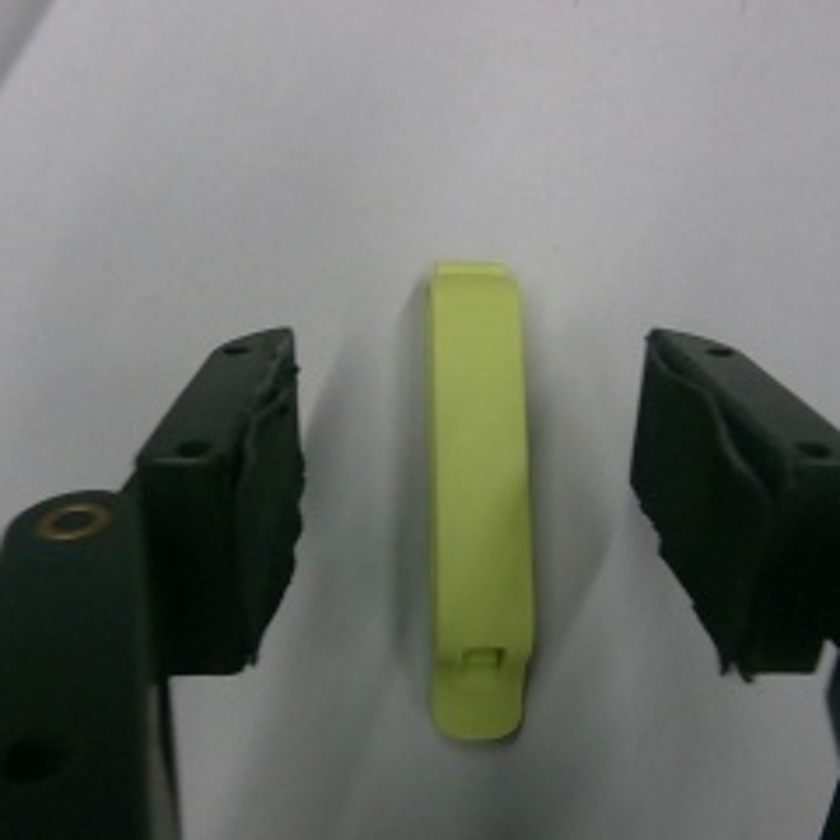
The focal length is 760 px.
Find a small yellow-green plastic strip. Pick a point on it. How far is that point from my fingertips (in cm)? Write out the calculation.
Where the fingertips would meet: pixel (454, 387), depth ~ 10.8 cm
Small yellow-green plastic strip: pixel (477, 400), depth ~ 10.6 cm
Forward = object depth - fingertip depth = 10.6 - 10.8 = -0.2 cm
Right of the fingertips ~ 0.3 cm
Down from the fingertips ~ 0.2 cm
Distance = sqrt(forward**2 + right**2 + down**2) = sqrt((-0.2)**2 + 0.3**2 + 0.2**2) = 0.4 cm
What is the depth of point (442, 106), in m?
0.123
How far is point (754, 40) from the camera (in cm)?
13.1
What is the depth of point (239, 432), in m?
0.077
